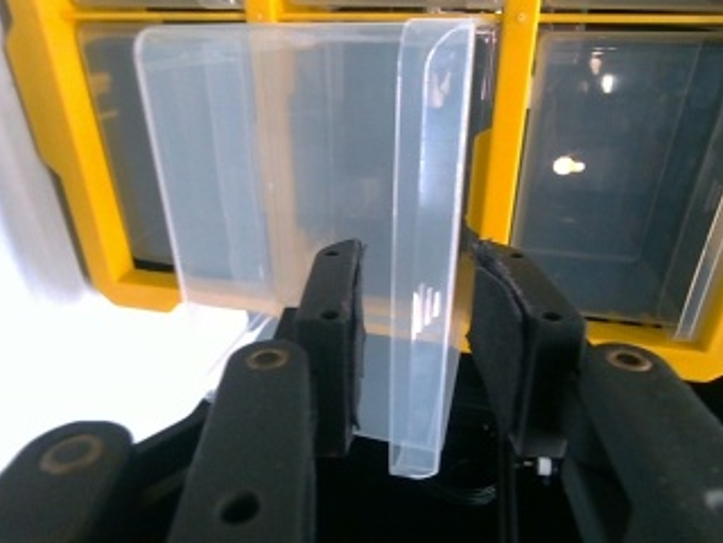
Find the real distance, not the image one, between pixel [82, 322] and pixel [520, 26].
25.3 cm
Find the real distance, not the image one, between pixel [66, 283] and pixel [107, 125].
8.5 cm
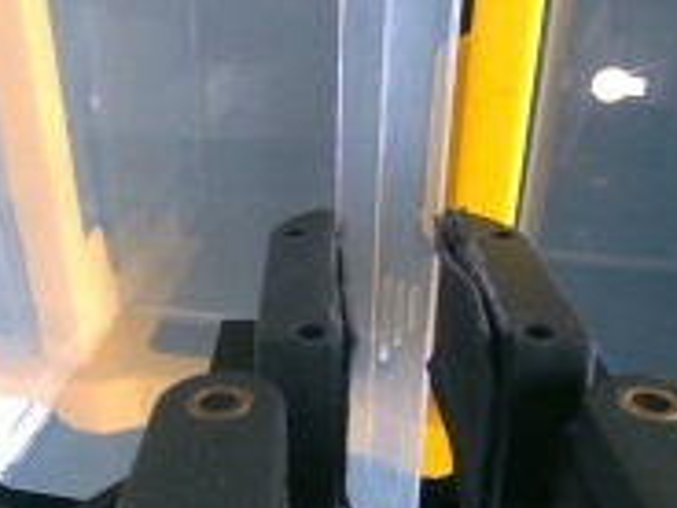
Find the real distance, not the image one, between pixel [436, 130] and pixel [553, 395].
3.6 cm
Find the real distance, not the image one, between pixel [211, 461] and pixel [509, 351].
3.1 cm
